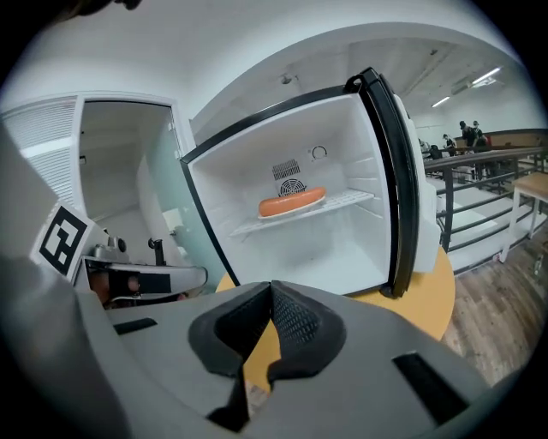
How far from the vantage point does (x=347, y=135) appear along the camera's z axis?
0.825 feet

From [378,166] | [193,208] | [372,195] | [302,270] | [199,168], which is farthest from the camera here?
[193,208]

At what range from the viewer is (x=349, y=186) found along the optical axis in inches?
13.92

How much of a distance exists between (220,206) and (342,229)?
41.0 cm

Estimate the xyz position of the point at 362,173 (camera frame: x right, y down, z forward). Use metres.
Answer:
(0.203, -0.099, 0.251)

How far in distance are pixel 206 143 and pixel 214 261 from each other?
1.43 meters

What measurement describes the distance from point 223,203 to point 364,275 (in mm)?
428

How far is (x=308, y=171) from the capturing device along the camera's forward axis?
1.318 ft

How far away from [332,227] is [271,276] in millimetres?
278

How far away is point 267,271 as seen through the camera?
1.503ft

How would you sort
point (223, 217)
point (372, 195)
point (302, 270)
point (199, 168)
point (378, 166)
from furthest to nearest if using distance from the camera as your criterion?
point (302, 270) > point (223, 217) > point (199, 168) > point (372, 195) > point (378, 166)

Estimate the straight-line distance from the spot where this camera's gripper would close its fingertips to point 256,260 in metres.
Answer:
0.33

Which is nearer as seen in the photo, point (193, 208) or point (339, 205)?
point (339, 205)

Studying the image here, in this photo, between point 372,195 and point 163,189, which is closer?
point 372,195

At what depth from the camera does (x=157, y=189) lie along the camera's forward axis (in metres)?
1.31

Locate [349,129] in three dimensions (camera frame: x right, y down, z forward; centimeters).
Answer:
(16.6, -19.1, 22.4)

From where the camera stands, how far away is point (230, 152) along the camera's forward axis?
0.896 ft

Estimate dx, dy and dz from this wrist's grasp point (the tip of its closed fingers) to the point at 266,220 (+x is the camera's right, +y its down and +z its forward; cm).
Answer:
(-0.9, -4.5, 21.4)

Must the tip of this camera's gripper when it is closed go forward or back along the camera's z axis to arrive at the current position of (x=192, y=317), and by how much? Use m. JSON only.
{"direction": "back", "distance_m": 0.059}

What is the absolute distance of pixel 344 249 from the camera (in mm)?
424

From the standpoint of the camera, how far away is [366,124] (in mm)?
169

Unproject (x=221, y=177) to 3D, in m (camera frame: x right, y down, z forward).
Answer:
(-0.154, -0.120, 0.361)

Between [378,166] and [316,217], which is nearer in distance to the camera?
[378,166]

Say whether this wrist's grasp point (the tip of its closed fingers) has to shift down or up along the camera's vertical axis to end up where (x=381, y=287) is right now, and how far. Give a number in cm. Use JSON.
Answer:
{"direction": "down", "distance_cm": 12.8}

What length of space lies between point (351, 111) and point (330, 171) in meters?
0.21

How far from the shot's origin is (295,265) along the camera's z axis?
44.6 centimetres

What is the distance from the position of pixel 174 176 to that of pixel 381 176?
1662 mm
